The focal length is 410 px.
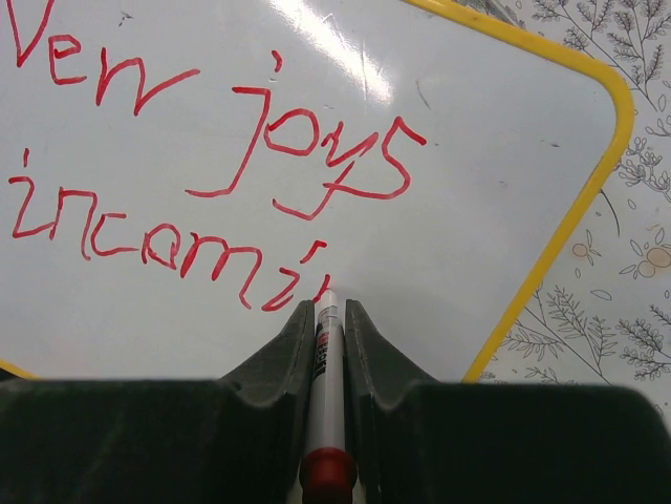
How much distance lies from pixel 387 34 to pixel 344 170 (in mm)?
56

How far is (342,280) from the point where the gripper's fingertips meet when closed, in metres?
0.042

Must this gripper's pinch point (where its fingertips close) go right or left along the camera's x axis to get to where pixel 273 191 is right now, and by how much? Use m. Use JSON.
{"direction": "left", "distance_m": 0.027}

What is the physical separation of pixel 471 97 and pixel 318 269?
9.7 centimetres

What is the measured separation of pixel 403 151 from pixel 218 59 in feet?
0.289

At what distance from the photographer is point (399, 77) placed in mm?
164

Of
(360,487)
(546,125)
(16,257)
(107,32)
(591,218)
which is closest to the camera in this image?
(360,487)

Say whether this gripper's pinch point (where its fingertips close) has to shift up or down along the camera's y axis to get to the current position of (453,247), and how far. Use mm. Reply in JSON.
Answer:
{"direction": "up", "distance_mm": 23}

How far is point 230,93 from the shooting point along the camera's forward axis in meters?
0.178

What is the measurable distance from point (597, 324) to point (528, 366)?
0.154 feet

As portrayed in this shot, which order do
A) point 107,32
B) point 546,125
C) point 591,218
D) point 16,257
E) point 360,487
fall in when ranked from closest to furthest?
1. point 360,487
2. point 546,125
3. point 107,32
4. point 16,257
5. point 591,218

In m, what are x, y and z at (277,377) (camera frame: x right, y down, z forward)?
(-0.012, 0.024, 0.082)

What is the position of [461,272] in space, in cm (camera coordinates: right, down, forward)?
(5.5, 0.7, 17.8)

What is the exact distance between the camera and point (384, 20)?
0.526 feet

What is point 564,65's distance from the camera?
0.152 meters

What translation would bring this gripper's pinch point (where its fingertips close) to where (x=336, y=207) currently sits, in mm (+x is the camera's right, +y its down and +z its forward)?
(1, -41, 33)

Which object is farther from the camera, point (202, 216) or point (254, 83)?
point (202, 216)

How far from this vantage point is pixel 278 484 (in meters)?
0.064

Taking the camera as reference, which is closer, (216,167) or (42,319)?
(216,167)

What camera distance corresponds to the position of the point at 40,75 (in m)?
0.192

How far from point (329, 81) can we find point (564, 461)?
16.5cm

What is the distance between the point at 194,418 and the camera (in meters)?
0.034

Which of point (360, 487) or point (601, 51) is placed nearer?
point (360, 487)

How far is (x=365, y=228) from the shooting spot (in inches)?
7.17

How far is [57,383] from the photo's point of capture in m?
0.035

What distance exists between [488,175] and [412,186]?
30mm

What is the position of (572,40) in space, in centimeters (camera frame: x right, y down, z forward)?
(16.3, -14.8, 28.0)
